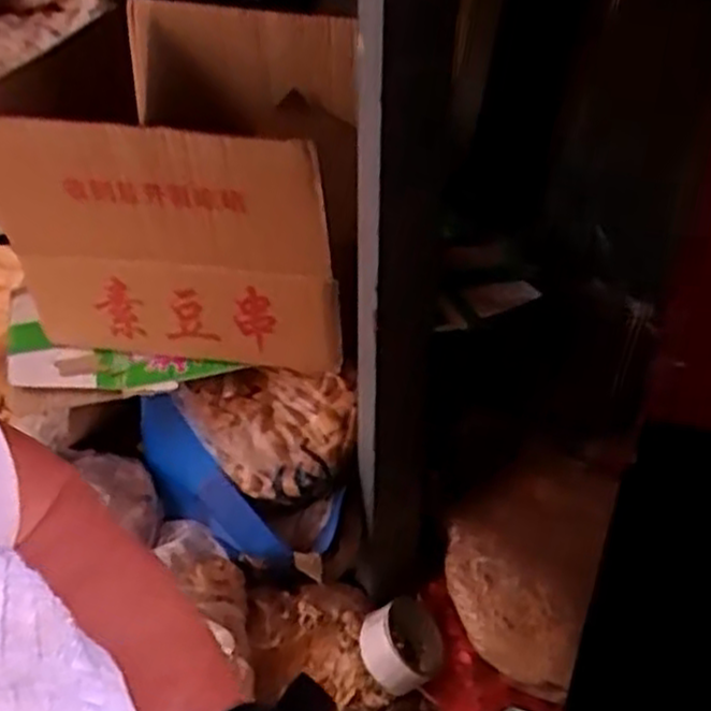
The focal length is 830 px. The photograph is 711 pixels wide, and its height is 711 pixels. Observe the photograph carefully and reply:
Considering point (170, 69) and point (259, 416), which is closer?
point (259, 416)

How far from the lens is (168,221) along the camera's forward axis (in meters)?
0.693

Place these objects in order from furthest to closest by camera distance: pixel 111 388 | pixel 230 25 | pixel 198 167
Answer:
pixel 230 25 → pixel 111 388 → pixel 198 167

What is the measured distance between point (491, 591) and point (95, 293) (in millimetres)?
467

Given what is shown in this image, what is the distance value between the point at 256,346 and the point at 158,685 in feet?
1.529

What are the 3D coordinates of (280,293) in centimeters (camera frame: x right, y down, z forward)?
(-6.3, -5.1, 71.9)

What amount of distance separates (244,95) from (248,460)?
0.359 meters

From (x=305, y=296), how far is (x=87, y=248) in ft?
0.616

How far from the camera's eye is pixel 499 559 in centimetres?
81.0

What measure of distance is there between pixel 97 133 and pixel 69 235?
0.110 m

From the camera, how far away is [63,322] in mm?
787

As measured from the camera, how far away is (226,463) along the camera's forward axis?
0.774 m

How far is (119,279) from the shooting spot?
0.744 meters

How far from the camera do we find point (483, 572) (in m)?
0.815

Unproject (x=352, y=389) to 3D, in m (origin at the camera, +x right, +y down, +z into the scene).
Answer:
(-0.002, 0.033, 0.788)

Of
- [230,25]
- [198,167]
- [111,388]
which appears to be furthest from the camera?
[230,25]

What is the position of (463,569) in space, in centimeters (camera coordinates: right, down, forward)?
(11.0, 21.8, 82.3)

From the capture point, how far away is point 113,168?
668 mm

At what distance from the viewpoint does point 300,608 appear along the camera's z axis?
0.818m

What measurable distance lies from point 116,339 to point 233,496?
180 millimetres

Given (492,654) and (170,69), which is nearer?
(492,654)

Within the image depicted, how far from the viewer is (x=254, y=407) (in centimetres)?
81.0

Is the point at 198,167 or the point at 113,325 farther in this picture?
the point at 113,325
